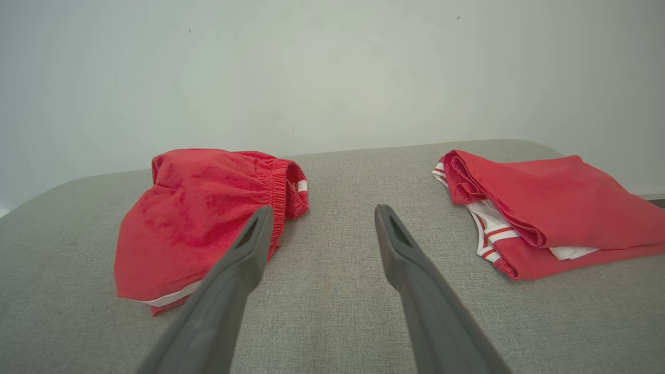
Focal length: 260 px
1. Estimate the true distance between point x=503, y=55 and point x=543, y=31. [mm]
87
2. From point x=593, y=320, how far is point x=391, y=23? [mm]
559
3. closer one? point x=391, y=23 / point x=135, y=242
point x=135, y=242
4. Of the two, point x=593, y=320 and point x=224, y=105, which is closest to the camera?
point x=593, y=320
5. Tell me the distance from the camera to point x=503, y=55. [mm]
538
6. Give the depth of point x=543, y=31 relative to the camera. [mm]
510
